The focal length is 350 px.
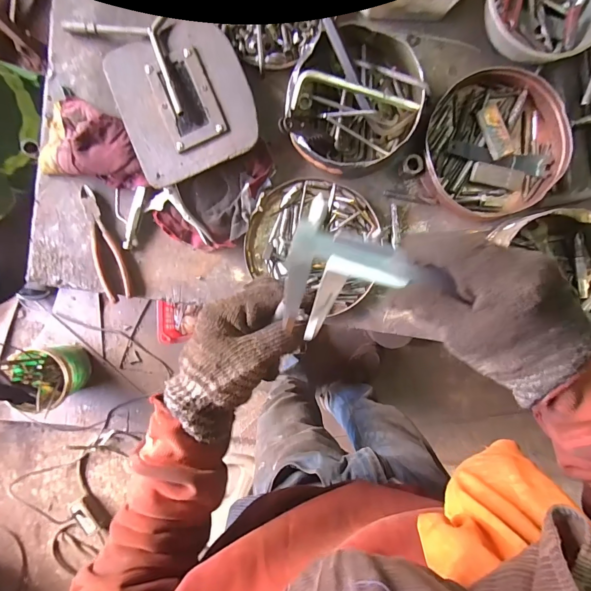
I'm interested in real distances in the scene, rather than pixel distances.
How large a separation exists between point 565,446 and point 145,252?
0.538 meters

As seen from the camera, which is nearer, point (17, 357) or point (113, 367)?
point (17, 357)

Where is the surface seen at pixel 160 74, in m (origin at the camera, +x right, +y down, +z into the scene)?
(-0.186, -0.305, 0.490)

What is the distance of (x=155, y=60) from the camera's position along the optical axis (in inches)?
19.31

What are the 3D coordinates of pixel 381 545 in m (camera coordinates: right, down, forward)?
(0.067, 0.194, 0.275)

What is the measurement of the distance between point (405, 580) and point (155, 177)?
513 mm

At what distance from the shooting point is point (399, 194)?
532 mm

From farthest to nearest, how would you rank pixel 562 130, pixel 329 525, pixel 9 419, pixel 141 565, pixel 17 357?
pixel 9 419
pixel 17 357
pixel 562 130
pixel 329 525
pixel 141 565

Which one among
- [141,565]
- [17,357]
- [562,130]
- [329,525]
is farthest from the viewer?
[17,357]

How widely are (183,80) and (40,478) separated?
1388mm

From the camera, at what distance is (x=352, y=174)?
0.509m

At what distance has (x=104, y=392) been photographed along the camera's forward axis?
1.222m

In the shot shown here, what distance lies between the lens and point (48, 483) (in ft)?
4.035

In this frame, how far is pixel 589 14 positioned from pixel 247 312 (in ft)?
2.002

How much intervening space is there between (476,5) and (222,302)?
557 mm

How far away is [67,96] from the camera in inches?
19.96

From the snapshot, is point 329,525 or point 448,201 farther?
point 448,201

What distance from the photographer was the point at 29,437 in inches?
47.44

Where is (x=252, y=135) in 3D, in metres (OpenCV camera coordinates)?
(-0.059, -0.220, 0.489)

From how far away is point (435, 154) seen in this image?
0.519m

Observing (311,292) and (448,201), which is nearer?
(311,292)

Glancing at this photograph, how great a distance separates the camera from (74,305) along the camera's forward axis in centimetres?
119.4

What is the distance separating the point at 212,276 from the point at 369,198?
0.866ft
